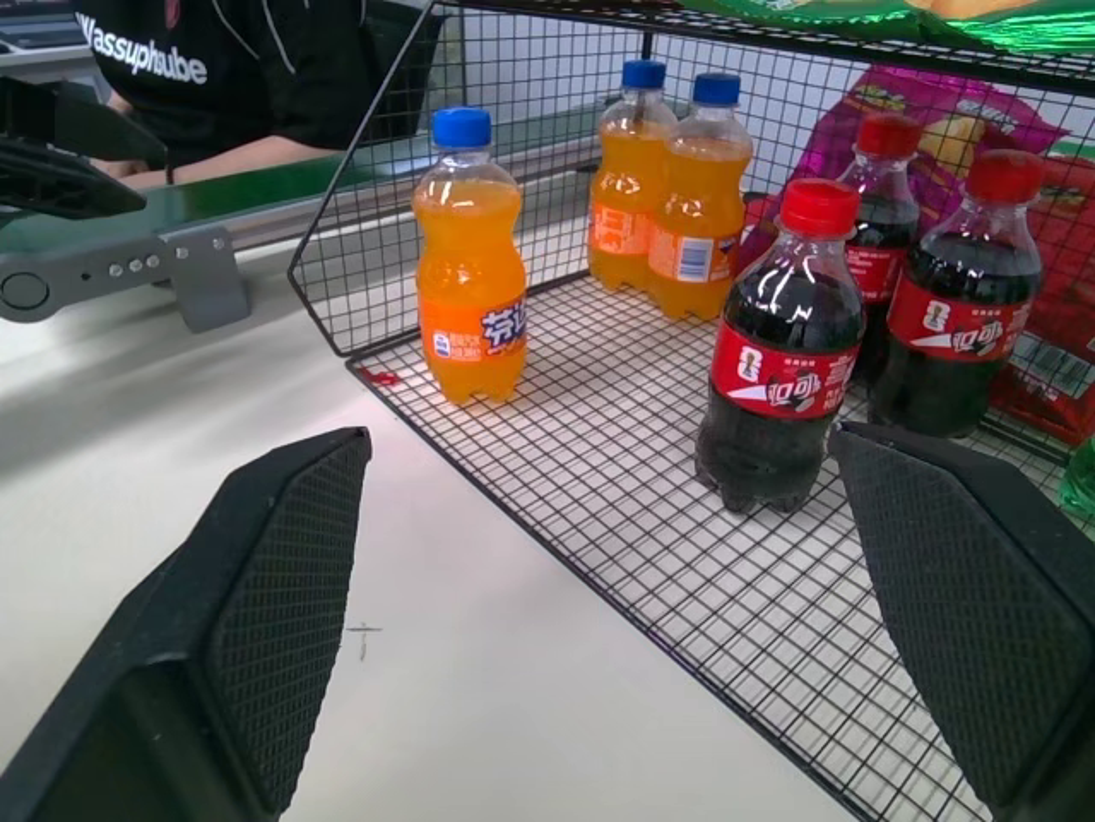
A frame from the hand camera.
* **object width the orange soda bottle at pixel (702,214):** 51 millimeters
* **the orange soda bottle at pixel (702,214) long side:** 156 millimeters
